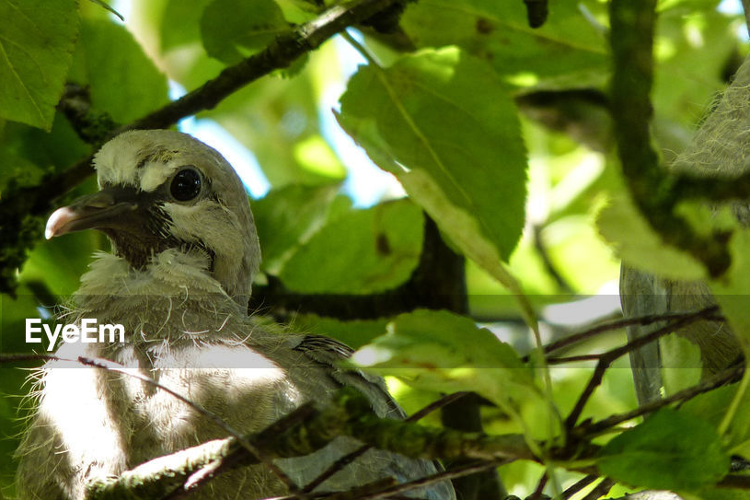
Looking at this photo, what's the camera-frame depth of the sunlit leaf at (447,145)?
40.9 cm.
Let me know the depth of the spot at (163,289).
48.4 cm.
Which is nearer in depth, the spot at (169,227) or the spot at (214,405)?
The spot at (214,405).
